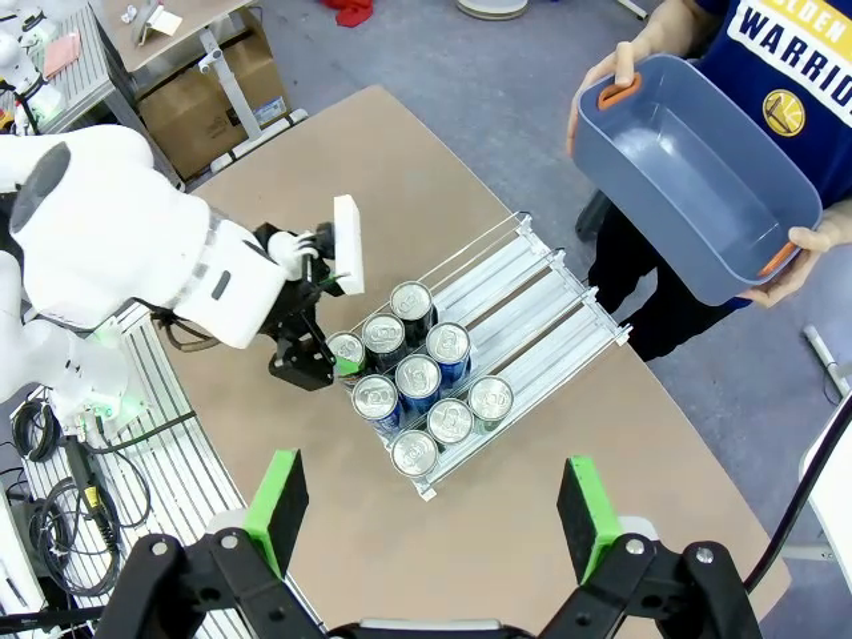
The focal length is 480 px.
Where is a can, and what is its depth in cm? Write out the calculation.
Pixel: (418, 373)
Edge pixels: (397, 384), (439, 384)
Size in the image = 439 - 397 = 42 px
True size: about 4.7 cm
Depth = focal length * true size / size in the image = 480 * 4.7 / 42 = 53.7 cm
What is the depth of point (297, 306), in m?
0.37
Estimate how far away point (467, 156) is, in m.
1.85
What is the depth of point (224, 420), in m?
0.67
